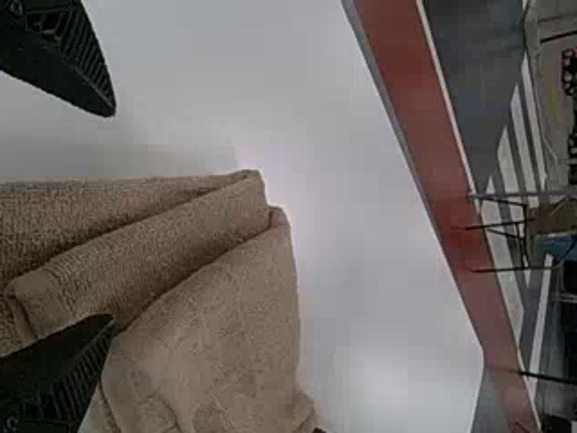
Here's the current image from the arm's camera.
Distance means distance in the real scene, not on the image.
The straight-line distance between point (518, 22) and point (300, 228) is 5837 millimeters.
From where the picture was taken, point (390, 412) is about 491 millimeters away.
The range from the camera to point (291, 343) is 291 millimeters.
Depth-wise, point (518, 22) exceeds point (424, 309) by 4303 millimeters.
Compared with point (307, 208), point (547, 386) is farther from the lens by 4957 millimeters.
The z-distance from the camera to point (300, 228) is 361 millimeters.
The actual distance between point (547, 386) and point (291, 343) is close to 6481 millimeters.
